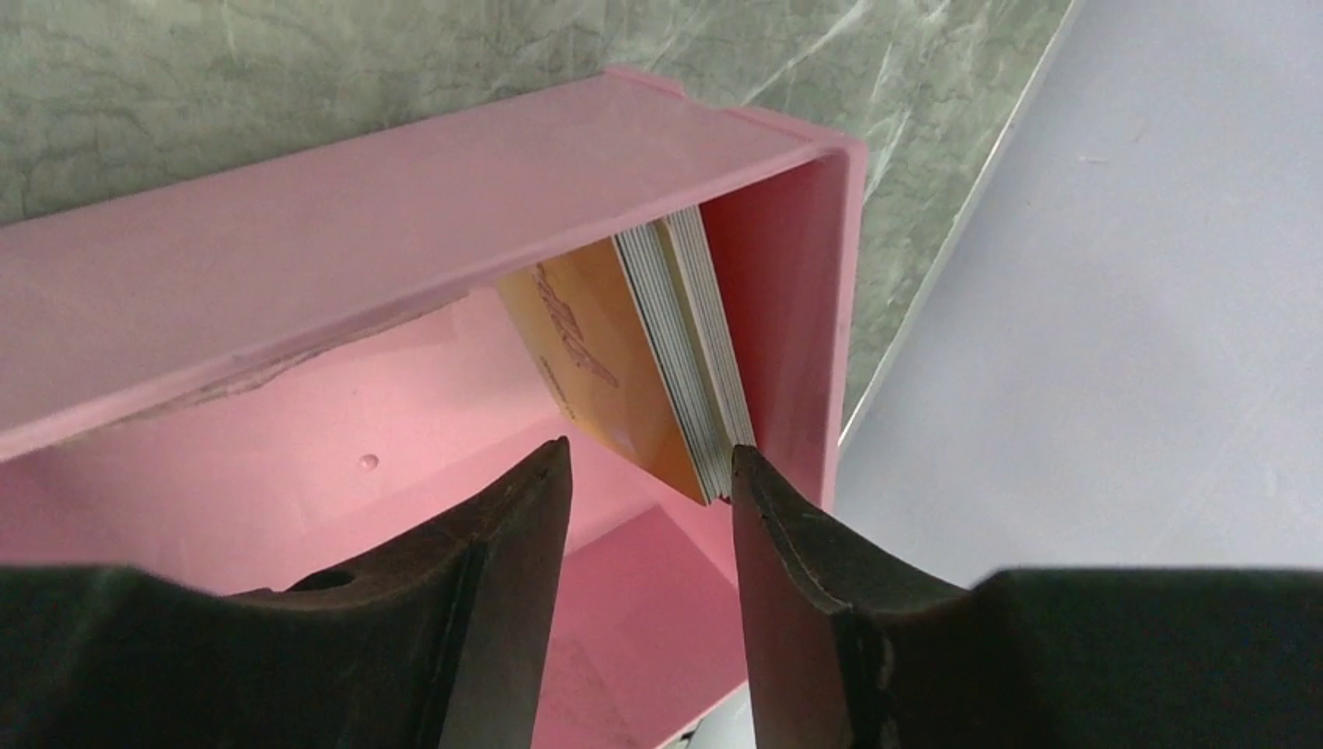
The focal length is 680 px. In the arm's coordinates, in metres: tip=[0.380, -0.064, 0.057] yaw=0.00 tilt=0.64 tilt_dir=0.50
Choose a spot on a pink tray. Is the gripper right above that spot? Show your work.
Pink tray: at (181, 287)
Spot straight below the gripper: (630, 438)
Error right in the image ≈ -0.067 m
Error up in the image ≈ 0.060 m
Image right, in the arm's axes = (cos(yaw), sin(yaw)) = (cos(0.00), sin(0.00)) = (1.000, 0.000)
Image up, in the arm's axes = (-sin(yaw), cos(yaw)) = (0.000, 1.000)
Move = error right * image right + error up * image up = -0.067 * (1.000, 0.000) + 0.060 * (0.000, 1.000) = (-0.067, 0.060) m
Target = tip + move = (0.380, -0.064) + (-0.067, 0.060) = (0.313, -0.004) m
Distance to move = sqrt((-0.067)^2 + 0.060^2) = 0.090 m
Lined up (within 0.02 m)? 0.090 >= 0.02, so no
